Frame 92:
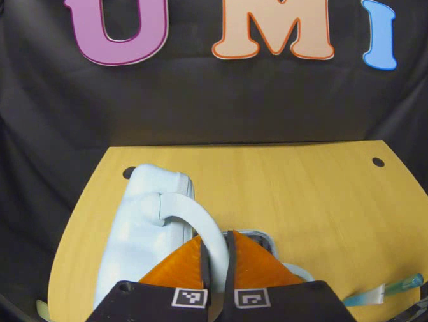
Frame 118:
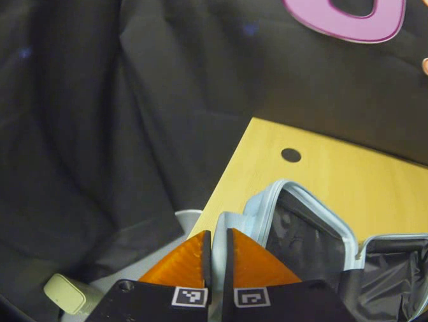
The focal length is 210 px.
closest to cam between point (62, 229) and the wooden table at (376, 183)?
wooden table at (376, 183)

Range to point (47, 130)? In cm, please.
38.0

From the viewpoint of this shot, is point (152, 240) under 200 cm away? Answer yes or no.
Yes

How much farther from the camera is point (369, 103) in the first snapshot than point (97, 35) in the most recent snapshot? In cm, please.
15.6

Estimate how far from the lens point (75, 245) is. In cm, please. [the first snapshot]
40.8

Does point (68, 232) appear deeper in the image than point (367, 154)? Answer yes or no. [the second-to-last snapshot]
No

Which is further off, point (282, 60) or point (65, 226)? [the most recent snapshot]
point (65, 226)

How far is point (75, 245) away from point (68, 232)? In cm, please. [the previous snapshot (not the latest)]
5.8

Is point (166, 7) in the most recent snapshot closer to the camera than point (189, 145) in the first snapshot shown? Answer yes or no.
Yes

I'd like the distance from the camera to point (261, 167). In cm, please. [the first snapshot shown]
61.5

